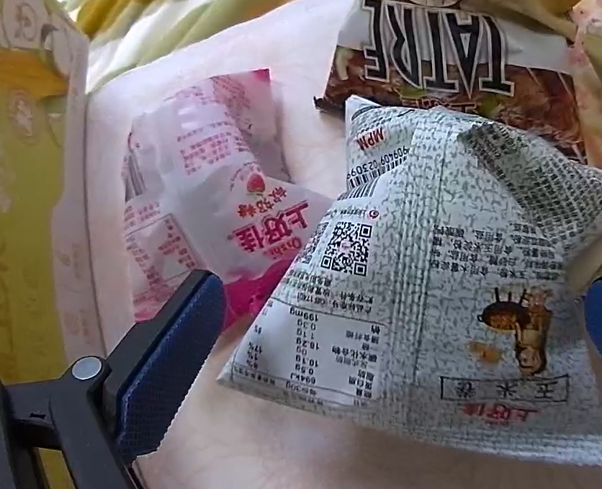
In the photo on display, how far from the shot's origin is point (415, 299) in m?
0.108

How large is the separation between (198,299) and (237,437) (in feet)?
0.305

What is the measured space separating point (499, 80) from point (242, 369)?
0.128 meters

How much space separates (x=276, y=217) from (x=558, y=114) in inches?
4.20

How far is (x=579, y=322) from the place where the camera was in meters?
0.101

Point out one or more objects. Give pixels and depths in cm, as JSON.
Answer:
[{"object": "yellow-brown bag", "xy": [466, 14], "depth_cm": 12.8}, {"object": "small pink-white bag", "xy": [207, 202], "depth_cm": 15.5}, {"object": "grey-green snack bag", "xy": [423, 288], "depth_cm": 10.7}]

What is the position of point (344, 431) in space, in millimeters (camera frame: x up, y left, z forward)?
(-74, -13, 162)

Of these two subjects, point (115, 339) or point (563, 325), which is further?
point (115, 339)

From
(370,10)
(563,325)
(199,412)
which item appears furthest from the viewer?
(199,412)

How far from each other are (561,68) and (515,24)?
2.4cm

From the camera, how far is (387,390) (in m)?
0.115

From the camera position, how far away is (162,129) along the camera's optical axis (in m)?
0.159

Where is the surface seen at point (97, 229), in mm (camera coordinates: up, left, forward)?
(3, 112, 225)

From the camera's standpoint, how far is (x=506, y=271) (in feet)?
0.328

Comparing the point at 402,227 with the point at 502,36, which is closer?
the point at 402,227

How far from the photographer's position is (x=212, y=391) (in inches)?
7.06

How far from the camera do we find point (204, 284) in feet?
0.366

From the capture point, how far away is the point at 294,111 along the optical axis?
20.4 centimetres
